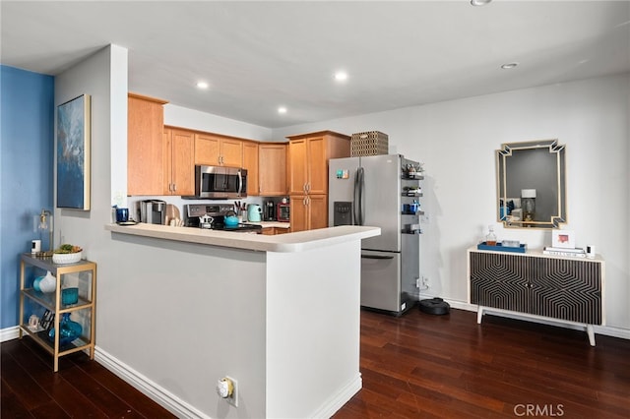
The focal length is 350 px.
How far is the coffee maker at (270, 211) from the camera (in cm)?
580.1
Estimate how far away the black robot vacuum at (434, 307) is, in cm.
400.0
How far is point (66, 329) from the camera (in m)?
2.791
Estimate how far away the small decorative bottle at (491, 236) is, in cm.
378.9
